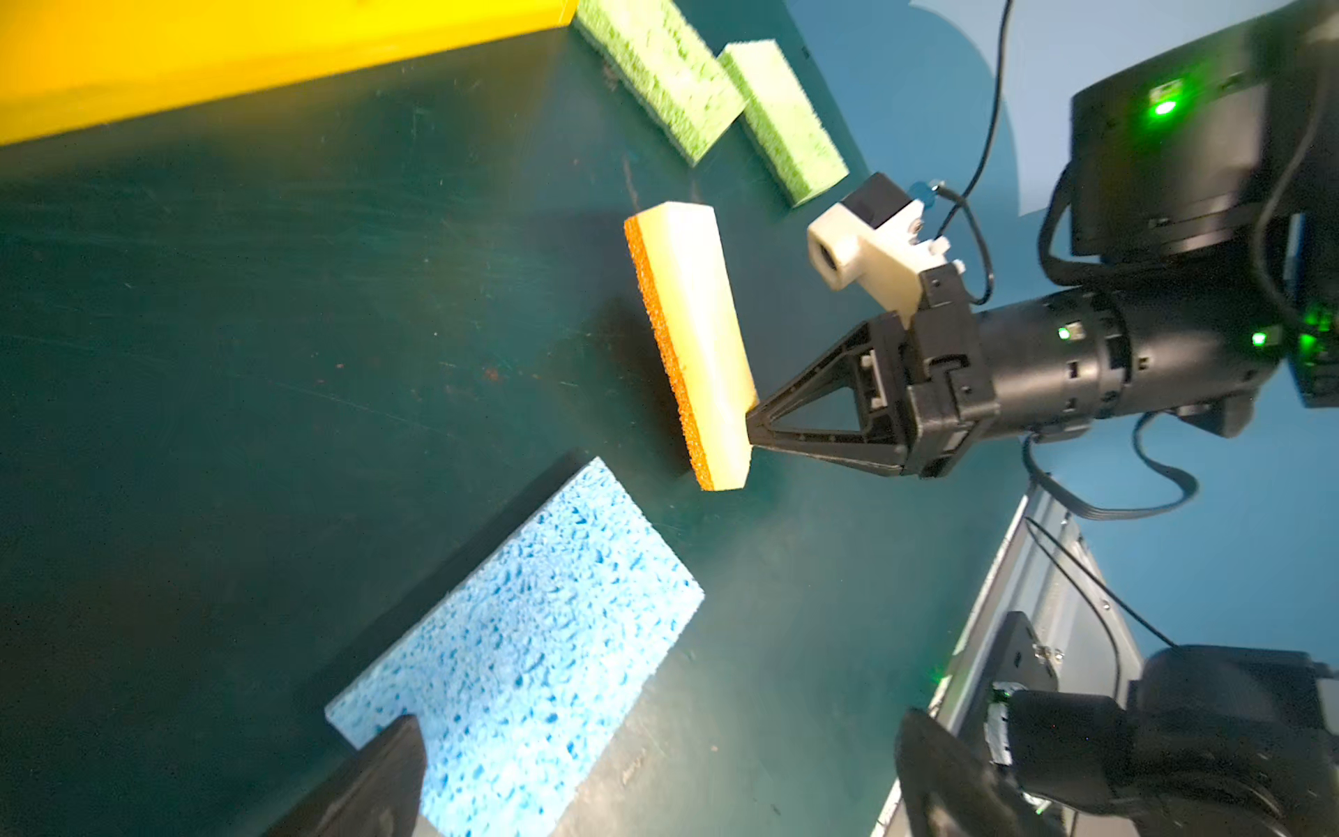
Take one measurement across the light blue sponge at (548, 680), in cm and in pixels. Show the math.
Physical size: about 7.6 cm
Edge pixels: (459, 584), (607, 743)
Size in pixels = sqrt((607 - 459)^2 + (743 - 584)^2) = 217 px
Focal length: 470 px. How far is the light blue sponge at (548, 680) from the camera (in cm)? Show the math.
Depth = focal length * physical size / size in pixels = 470 * 7.6 / 217 = 16.5 cm
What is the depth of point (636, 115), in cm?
29.0
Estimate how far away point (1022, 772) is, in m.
0.297
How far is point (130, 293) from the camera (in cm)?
14.3
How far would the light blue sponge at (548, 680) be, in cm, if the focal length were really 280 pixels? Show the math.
Depth = focal length * physical size / size in pixels = 280 * 7.6 / 217 = 9.8 cm
